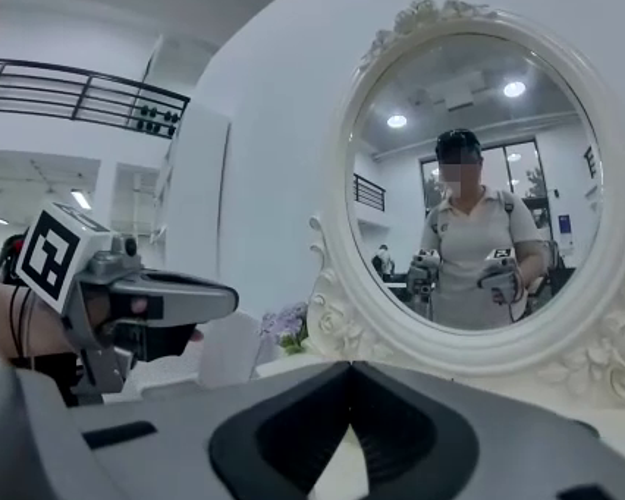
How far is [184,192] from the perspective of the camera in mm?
1007

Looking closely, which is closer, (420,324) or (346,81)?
(420,324)

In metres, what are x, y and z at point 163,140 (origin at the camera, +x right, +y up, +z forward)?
(-2.155, 1.550, 2.778)

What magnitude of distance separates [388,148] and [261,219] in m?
0.490

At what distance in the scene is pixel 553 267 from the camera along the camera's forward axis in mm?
204

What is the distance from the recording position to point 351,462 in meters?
0.253

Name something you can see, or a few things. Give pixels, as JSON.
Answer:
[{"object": "oval mirror", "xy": [477, 194]}]

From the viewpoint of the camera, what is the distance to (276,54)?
0.852m

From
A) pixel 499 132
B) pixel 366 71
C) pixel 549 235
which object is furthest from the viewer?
pixel 366 71

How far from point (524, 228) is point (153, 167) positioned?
144.20 inches

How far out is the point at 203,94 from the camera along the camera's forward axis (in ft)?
6.855

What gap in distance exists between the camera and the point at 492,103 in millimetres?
267

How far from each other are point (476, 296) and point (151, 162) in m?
3.660

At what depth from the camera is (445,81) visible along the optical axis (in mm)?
325

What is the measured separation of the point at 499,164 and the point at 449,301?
241 mm

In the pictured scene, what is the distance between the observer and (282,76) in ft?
2.513

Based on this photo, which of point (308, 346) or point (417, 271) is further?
point (308, 346)

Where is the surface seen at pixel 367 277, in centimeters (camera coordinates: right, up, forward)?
(10.2, -5.2, 40.2)
